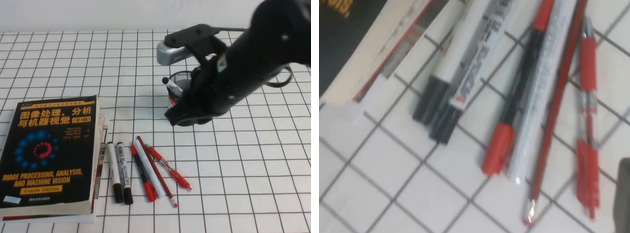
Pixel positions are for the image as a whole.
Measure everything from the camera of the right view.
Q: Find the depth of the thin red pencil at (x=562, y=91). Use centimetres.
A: 30.7 cm
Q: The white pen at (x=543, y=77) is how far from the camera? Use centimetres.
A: 30.2 cm
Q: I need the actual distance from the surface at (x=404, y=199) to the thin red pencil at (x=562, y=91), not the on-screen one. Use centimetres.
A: 14.9 cm
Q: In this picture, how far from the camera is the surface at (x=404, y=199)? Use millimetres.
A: 333 mm
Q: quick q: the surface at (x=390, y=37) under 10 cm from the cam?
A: no
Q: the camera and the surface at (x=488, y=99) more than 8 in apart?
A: yes
